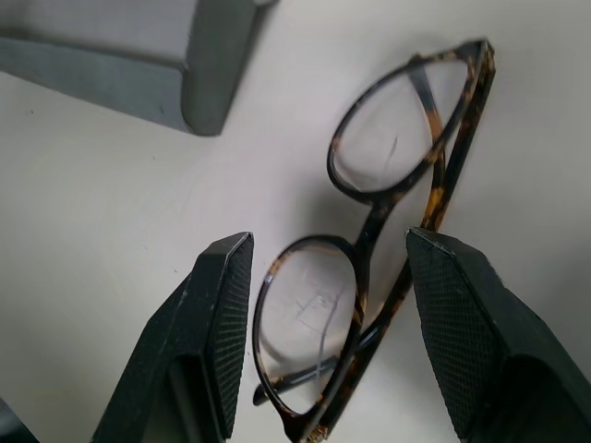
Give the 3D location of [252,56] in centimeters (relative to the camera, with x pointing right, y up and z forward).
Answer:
(-1.8, 7.3, 16.4)

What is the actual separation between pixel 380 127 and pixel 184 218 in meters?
0.09

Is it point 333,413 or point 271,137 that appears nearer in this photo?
point 333,413

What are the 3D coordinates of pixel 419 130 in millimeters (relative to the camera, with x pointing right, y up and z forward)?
(45, 32, 130)

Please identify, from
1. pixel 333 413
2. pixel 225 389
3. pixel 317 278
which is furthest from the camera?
pixel 317 278

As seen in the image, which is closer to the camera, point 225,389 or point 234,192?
point 225,389

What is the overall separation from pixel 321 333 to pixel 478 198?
0.228 feet

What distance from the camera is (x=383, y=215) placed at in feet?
0.38

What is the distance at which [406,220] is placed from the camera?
12.6cm

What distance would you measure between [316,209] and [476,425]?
0.287 ft

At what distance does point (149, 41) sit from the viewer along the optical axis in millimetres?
187

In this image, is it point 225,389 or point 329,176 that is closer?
point 225,389

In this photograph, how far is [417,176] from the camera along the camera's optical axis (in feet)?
0.37

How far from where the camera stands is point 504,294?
6.7cm

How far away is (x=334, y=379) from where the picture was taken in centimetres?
10.4

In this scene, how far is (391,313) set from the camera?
0.385ft

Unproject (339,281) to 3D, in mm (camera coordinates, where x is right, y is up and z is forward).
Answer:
(17, -22, 130)

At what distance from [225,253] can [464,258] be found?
0.05 meters

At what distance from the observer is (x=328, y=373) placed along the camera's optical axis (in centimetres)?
12.4

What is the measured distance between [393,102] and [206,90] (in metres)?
0.07

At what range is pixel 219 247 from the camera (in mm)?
84

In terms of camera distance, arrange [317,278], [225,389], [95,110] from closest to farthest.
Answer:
[225,389] < [317,278] < [95,110]

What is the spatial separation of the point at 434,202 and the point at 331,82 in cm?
6.4
